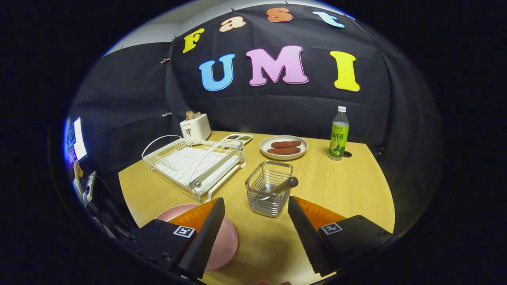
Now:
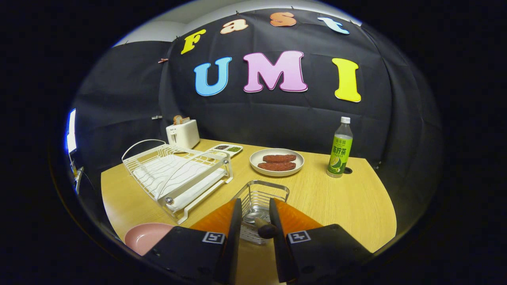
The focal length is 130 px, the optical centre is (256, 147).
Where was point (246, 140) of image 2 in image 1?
[254, 129]
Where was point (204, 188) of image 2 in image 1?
[223, 172]
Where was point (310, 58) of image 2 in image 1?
[309, 52]
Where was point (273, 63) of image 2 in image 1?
[275, 58]
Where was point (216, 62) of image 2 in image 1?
[220, 59]
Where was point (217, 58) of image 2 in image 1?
[220, 56]
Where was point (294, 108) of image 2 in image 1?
[297, 99]
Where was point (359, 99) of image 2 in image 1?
[357, 89]
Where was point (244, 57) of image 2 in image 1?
[247, 53]
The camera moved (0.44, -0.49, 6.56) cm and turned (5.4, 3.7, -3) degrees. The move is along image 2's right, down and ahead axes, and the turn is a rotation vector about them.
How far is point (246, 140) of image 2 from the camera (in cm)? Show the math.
In image 1: (254, 129)
Lens distortion: small
With the camera's turn undone = (254, 129) rotated by (-5.4, -3.7, 3) degrees = (246, 141)
Disparity in y = 141 - 140 = 1 px, too small to triangulate
Depth by eye ~ 74.3 cm
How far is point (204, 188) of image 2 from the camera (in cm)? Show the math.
In image 1: (223, 172)
Lens distortion: too large to triangulate
Depth by eye ~ 30.2 cm
